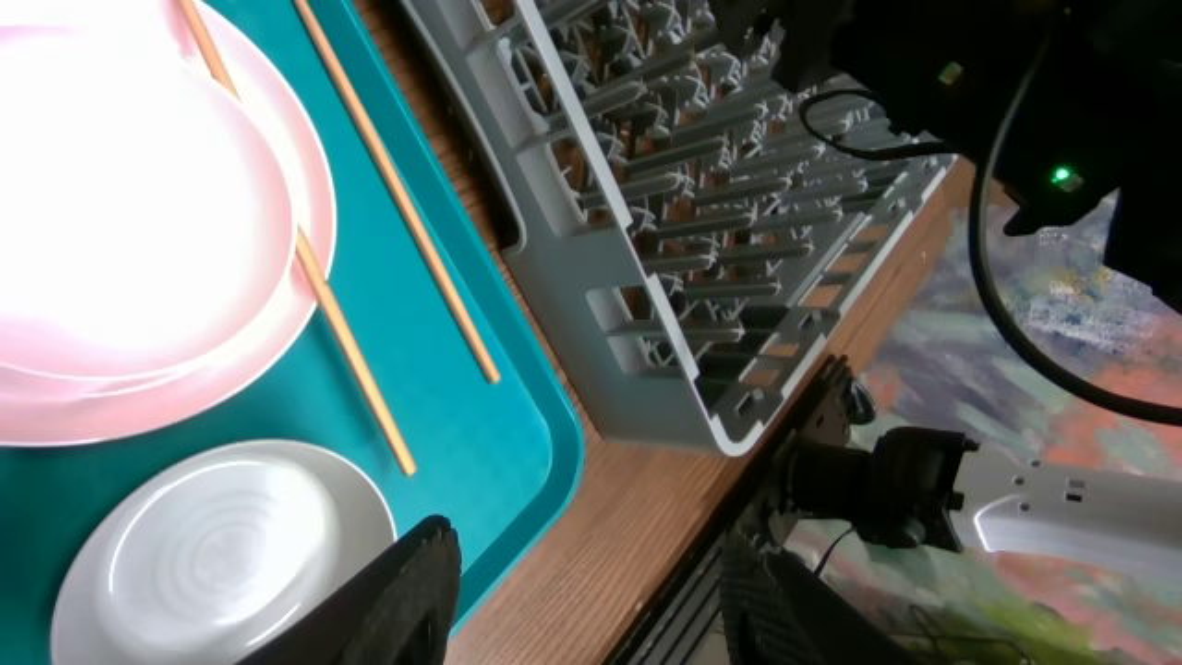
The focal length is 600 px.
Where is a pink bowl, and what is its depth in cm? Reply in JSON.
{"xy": [150, 229], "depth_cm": 24.6}
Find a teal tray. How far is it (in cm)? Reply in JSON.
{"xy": [494, 435], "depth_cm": 36.3}
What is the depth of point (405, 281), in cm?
32.5
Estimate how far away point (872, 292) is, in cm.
66.6
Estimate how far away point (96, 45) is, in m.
0.204
